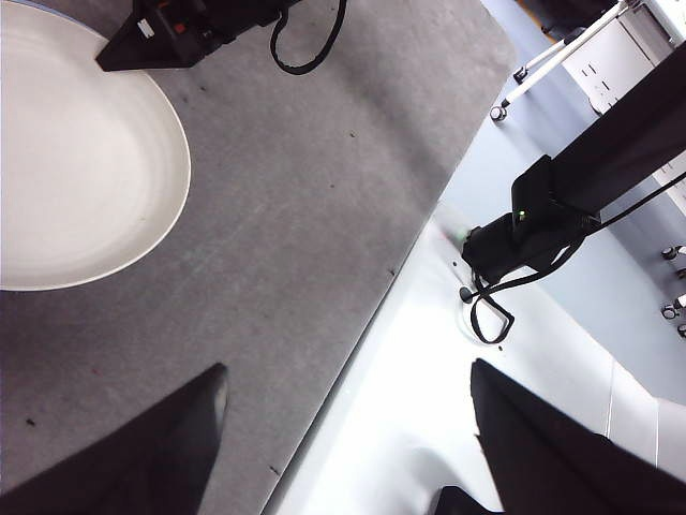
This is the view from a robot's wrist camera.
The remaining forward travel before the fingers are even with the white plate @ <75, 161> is 238 mm.
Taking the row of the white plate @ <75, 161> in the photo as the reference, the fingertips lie below it.
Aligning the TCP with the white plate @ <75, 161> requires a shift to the left.
